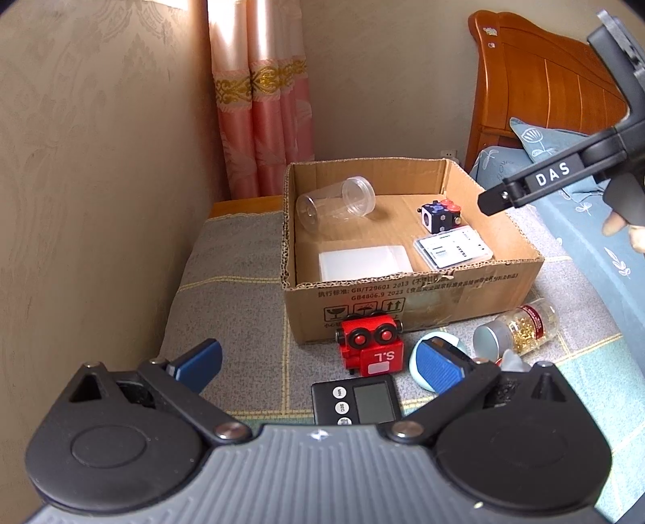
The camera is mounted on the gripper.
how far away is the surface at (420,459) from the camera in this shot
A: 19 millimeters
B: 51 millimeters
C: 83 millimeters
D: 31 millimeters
B
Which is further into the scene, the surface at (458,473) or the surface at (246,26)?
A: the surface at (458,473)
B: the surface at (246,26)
B
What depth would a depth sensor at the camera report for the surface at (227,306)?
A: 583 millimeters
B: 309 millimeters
B
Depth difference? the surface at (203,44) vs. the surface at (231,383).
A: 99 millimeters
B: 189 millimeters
B
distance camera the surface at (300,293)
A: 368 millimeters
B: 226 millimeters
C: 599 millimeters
B
